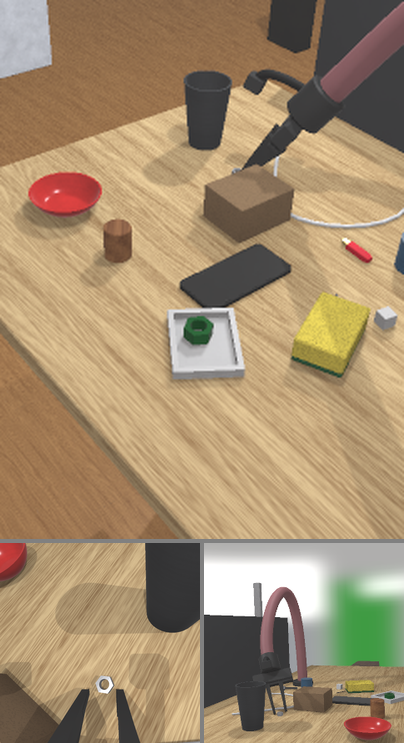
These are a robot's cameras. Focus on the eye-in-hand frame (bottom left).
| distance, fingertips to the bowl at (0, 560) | 0.31m |
